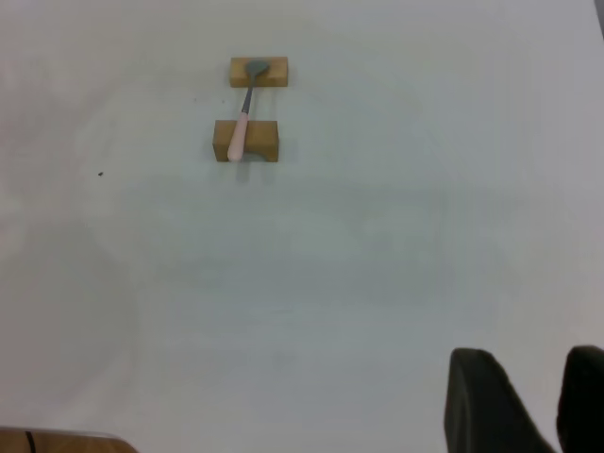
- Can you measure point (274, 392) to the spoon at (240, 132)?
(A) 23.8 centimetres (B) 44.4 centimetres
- (A)
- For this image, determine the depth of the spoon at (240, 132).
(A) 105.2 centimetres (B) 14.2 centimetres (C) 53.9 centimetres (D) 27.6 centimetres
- (C)
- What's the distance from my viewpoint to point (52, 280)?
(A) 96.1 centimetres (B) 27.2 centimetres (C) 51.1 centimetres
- (C)
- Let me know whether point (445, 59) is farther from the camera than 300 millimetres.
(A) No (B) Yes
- (B)
